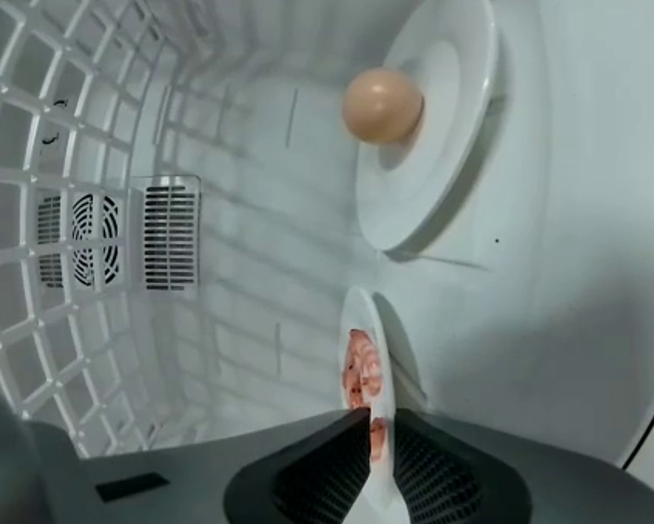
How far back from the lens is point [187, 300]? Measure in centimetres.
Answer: 20.5 centimetres
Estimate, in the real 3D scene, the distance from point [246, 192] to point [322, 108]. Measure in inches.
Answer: 3.8 inches
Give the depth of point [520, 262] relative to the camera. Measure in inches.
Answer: 2.3 inches
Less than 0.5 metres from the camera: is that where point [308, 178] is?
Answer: yes
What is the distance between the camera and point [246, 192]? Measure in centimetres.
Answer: 20.3 centimetres
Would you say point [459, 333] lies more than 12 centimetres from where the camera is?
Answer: no
